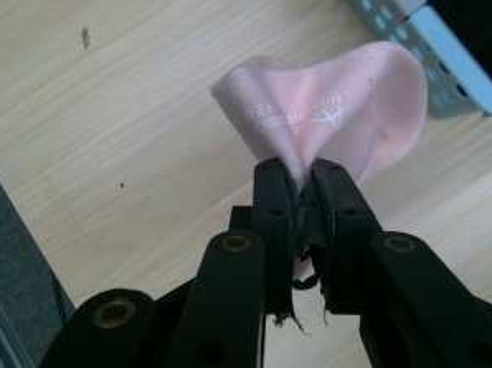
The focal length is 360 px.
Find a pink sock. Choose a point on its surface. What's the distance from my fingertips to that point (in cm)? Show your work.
Where the fingertips would meet: at (296, 193), depth ≈ 11.4 cm
Pink sock: at (329, 116), depth ≈ 12.4 cm
Ahead = object depth - fingertip depth = 12.4 - 11.4 = 1.0 cm
Right of the fingertips ≈ 1.2 cm
Down from the fingertips ≈ -2.6 cm
Straight-line distance = sqrt(ahead^2 + right^2 + down^2) = sqrt(1.0^2 + 1.2^2 + (-2.6)^2) = 3.0 cm
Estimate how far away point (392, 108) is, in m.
0.14
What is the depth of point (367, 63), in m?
0.12
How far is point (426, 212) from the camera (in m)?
0.24
